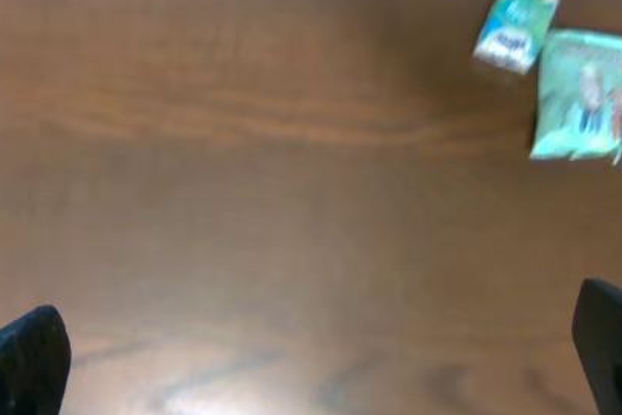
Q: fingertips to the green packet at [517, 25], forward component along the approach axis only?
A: 0.390 m along the approach axis.
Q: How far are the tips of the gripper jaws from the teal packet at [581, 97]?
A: About 0.422 m from the teal packet at [581, 97].
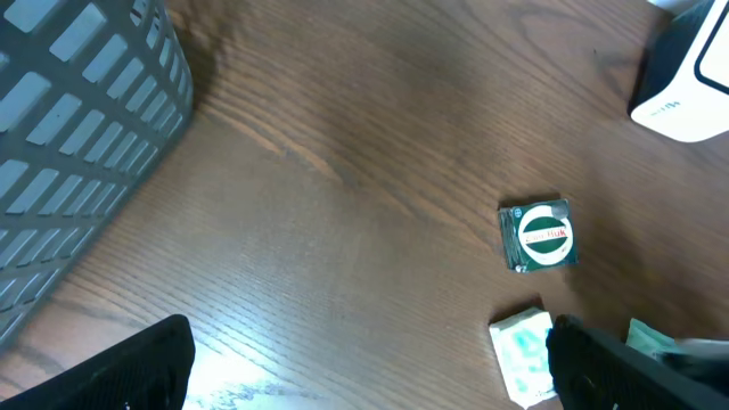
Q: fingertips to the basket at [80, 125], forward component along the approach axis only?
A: 0.109 m along the approach axis.
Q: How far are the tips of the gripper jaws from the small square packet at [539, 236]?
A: About 0.299 m from the small square packet at [539, 236].
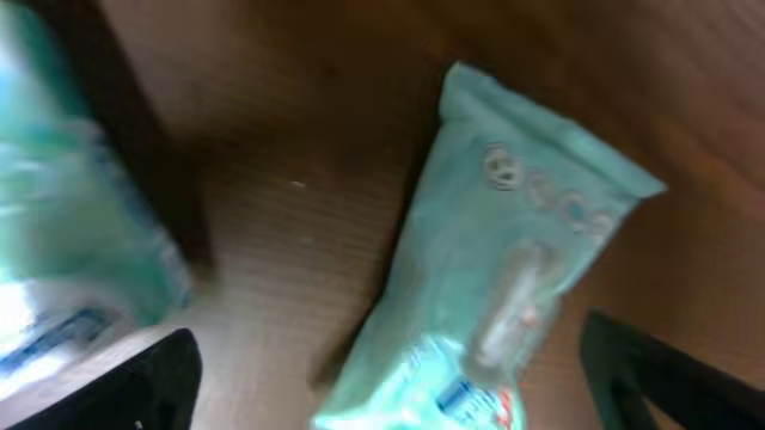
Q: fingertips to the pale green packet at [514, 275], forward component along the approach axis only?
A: 0.028 m along the approach axis.
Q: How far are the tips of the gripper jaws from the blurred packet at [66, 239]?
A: About 0.073 m from the blurred packet at [66, 239].
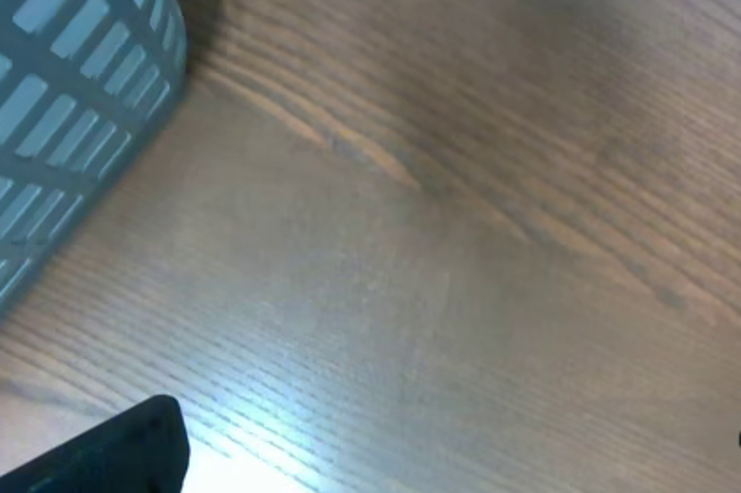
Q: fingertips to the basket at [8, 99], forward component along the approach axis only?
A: 0.109 m along the approach axis.
